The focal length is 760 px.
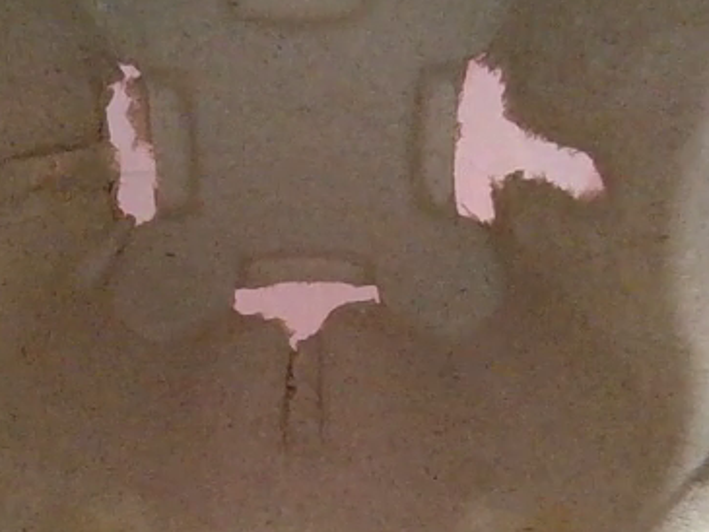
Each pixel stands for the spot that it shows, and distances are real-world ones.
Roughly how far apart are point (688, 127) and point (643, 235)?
1.3 centimetres

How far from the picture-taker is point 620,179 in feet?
0.313

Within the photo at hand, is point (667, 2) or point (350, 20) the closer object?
point (667, 2)

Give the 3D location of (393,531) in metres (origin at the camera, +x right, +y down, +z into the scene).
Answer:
(0.005, 0.032, 0.091)

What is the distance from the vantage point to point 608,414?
0.098 metres

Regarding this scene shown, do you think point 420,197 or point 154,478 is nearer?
point 154,478

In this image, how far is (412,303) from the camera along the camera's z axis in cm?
11.6

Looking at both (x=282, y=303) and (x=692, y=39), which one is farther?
(x=282, y=303)

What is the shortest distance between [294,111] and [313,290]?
0.027 metres

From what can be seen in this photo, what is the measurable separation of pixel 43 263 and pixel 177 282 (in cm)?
2.0

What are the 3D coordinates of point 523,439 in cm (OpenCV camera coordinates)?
(2.2, 2.3, 10.1)

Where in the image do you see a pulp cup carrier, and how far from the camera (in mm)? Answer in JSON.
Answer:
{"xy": [307, 268], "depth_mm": 118}

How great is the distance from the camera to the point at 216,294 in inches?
4.50

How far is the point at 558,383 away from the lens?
10.3cm

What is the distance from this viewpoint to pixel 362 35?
0.112m

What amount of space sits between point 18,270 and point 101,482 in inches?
1.18

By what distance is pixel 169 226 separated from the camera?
11.6cm

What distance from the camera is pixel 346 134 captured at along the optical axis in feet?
0.376
